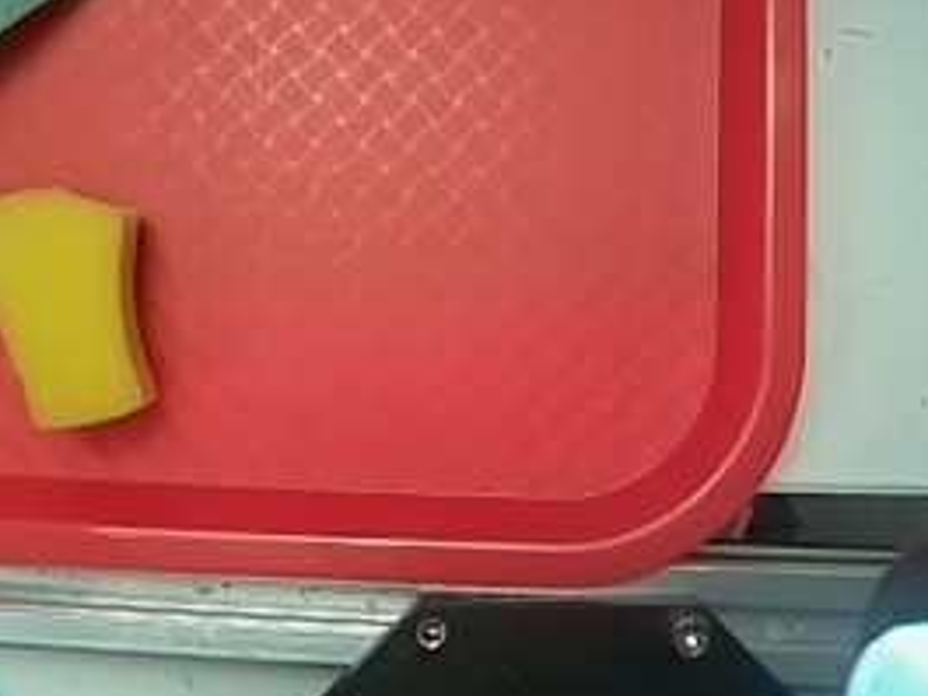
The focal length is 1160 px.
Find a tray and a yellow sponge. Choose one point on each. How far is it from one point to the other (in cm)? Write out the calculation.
Tray: pixel (744, 75), depth ≈ 28.6 cm
Yellow sponge: pixel (54, 299), depth ≈ 25.8 cm
Difference in the image plane ≈ 17.2 cm
Depth difference = 28.6 − 25.8 = 2.8 cm
Straight-line distance = √(difference in the image plane² + depth difference²) = √(17.2² + 2.8²) = 17.4 cm
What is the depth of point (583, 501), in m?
0.283
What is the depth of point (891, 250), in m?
0.296
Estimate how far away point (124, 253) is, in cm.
26.2
